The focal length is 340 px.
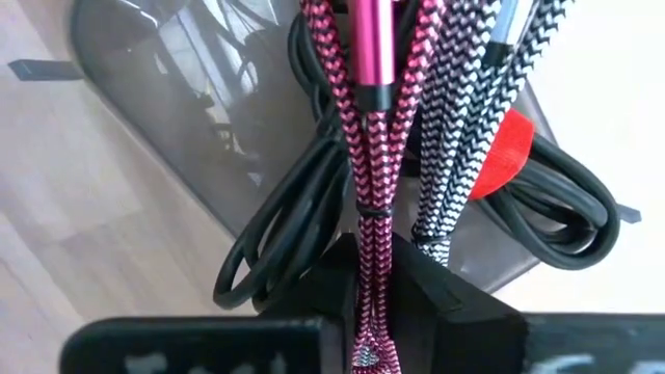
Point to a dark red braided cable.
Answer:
(370, 156)

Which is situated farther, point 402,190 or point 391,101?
point 402,190

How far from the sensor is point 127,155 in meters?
0.11

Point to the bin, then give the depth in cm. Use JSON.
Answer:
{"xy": [156, 94], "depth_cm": 10.7}

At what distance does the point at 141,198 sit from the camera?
4.62 inches

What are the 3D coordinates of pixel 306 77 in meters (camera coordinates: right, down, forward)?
(-0.010, -0.033, 0.102)

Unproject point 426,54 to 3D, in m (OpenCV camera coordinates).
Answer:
(0.018, -0.027, 0.068)

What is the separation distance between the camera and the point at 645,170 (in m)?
0.14

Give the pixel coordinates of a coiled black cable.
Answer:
(280, 244)

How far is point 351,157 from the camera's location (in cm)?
7.9

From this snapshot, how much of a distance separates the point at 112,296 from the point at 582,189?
0.17 metres

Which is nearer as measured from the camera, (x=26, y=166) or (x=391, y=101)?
(x=391, y=101)

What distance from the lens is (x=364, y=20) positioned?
6.4 centimetres

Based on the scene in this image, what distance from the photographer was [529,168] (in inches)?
4.02

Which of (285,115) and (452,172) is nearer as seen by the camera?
(452,172)

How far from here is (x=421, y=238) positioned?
0.317 feet

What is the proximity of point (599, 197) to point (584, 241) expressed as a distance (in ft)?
0.05

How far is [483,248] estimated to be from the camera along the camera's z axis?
0.14m

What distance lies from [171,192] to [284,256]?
52 mm

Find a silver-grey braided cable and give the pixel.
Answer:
(457, 124)
